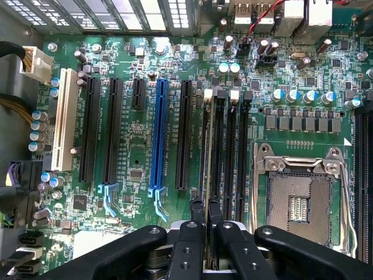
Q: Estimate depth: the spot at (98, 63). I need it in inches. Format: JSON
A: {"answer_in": 8.1}
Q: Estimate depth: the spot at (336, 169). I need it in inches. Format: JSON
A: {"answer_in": 7.2}
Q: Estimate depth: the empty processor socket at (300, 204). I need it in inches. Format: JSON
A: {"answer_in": 7.2}
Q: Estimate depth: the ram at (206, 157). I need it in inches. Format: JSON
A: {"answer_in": 7.5}
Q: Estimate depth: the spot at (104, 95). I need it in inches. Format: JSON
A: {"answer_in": 8.0}
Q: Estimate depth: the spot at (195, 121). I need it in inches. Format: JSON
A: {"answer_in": 7.7}
